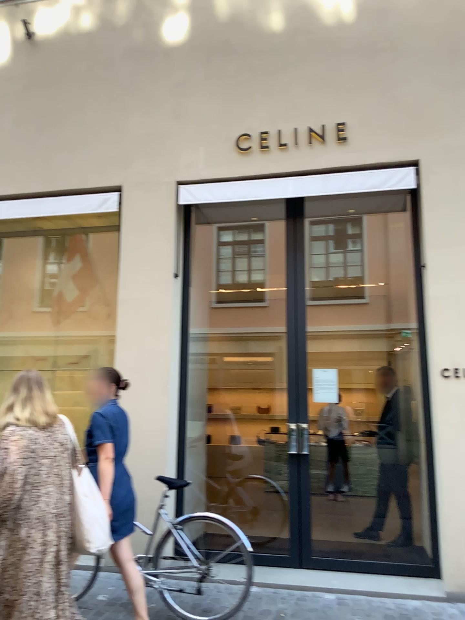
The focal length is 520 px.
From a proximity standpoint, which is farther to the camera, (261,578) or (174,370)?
(174,370)

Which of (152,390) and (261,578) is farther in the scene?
(152,390)

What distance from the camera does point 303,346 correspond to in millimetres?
4723

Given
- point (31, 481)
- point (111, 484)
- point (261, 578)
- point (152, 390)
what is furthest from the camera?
point (152, 390)

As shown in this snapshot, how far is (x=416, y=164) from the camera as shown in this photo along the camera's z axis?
4.52 meters

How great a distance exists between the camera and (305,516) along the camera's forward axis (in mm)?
4449

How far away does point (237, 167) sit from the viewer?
195 inches

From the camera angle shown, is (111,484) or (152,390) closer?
(111,484)

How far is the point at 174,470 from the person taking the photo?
4.51 meters

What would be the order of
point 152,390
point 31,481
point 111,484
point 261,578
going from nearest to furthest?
point 31,481, point 111,484, point 261,578, point 152,390

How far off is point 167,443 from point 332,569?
1719 millimetres

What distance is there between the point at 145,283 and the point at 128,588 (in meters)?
2.56

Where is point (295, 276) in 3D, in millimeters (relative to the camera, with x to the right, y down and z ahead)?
(577, -299, 4797)

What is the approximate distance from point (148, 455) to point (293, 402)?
1375 mm

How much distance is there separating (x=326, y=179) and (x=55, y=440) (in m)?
3.23

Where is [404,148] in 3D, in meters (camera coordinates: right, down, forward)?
(1.56, -1.47, 4.72)

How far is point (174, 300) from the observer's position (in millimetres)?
4770

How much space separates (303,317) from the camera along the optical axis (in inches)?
189

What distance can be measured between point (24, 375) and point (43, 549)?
2.79ft

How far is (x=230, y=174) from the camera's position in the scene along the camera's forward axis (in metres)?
4.88

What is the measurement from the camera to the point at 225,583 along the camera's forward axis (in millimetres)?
4059

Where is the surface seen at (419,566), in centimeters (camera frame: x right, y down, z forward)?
(148, 206, 411)

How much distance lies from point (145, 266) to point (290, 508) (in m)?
2.54
